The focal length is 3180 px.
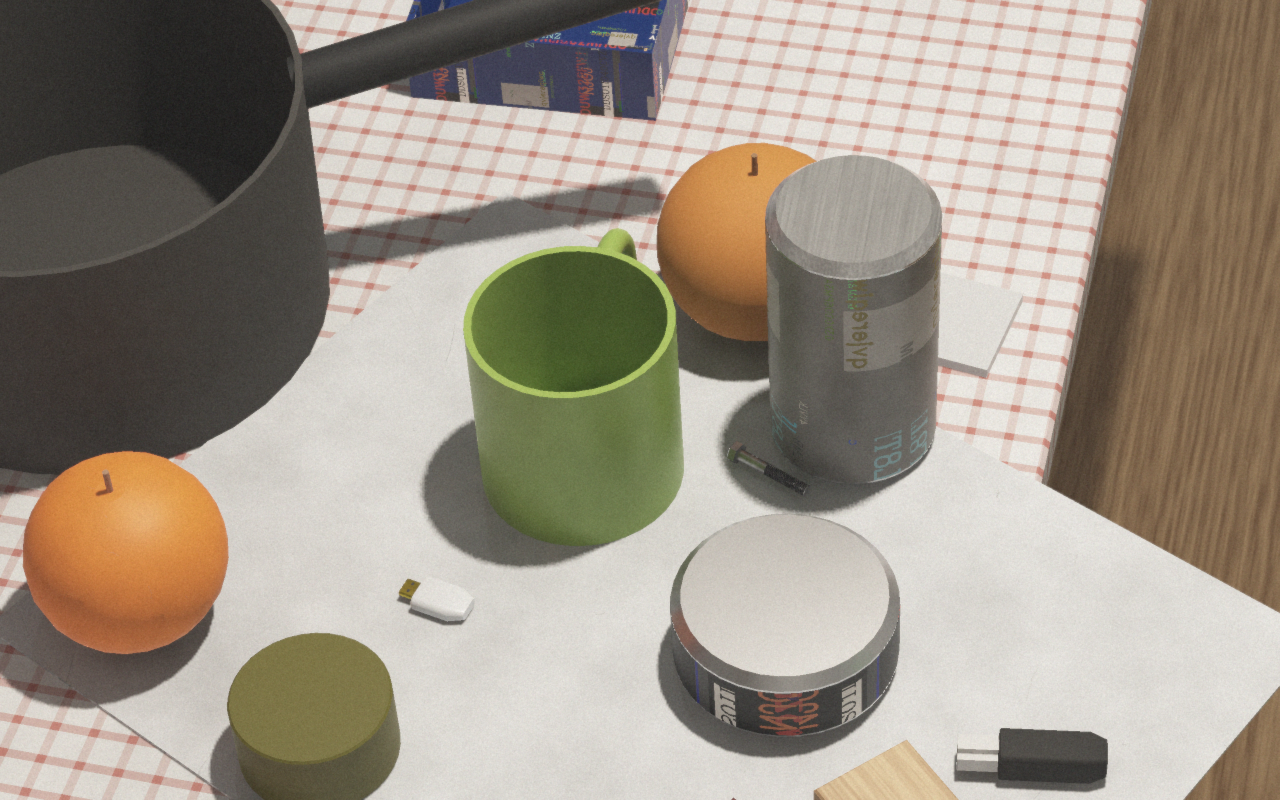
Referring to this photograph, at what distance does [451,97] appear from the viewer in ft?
4.660

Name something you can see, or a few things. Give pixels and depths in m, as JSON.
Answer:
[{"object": "can", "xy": [785, 625], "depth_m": 1.162}]

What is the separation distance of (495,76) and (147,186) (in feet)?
0.525

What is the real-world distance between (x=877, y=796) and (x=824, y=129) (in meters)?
0.390

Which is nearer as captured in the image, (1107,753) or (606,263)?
(1107,753)

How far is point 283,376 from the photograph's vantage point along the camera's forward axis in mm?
1302

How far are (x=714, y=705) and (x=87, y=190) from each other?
400mm

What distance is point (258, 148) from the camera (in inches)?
54.03

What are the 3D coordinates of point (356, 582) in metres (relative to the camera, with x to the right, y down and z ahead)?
(-0.110, 0.071, 1.232)

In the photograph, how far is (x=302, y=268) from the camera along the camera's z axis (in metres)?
1.287

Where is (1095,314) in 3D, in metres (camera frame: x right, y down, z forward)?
(0.341, -0.064, 2.381)

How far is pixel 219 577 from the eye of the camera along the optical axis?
1.194 metres

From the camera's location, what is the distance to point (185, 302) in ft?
4.029

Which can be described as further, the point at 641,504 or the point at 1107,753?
the point at 641,504

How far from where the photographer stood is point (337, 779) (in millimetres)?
1146

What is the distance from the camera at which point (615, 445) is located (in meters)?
1.201

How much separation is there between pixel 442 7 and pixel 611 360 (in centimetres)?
25.5

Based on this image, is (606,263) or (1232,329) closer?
(606,263)
